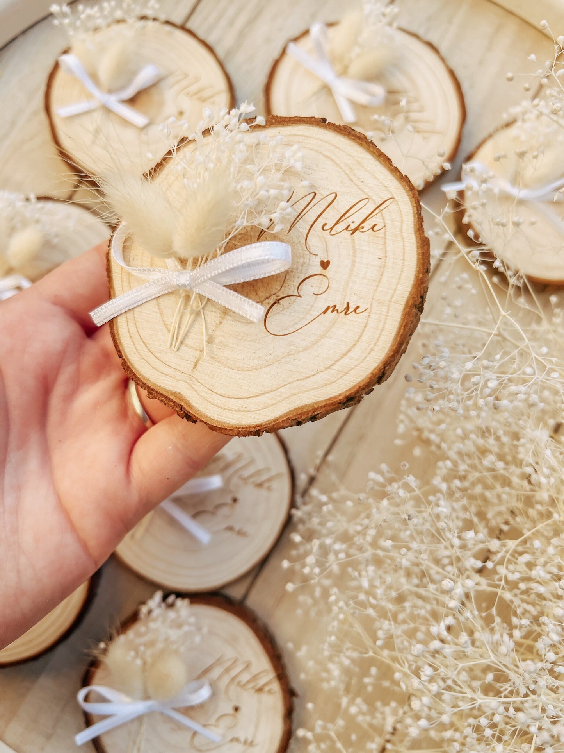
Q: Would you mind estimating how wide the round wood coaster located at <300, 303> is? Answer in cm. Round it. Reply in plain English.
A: To grasp the round wood coaster located at <300, 303>, the gripper must open about 9cm.
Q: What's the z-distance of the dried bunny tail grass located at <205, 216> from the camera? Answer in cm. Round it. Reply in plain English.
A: Relative to the camera, the dried bunny tail grass located at <205, 216> sits at a depth of 20cm.
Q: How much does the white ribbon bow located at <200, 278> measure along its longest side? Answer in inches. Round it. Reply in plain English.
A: The span of the white ribbon bow located at <200, 278> along its longest direction is 2in.
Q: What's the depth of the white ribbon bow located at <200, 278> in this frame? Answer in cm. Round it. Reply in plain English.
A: The white ribbon bow located at <200, 278> sits 21cm from the camera.
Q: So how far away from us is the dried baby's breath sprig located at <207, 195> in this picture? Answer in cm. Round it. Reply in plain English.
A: The dried baby's breath sprig located at <207, 195> has a depth from the camera of 20cm.
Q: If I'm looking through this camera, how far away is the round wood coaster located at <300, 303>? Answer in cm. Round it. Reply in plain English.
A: In this image, the depth of the round wood coaster located at <300, 303> is roughly 21cm.
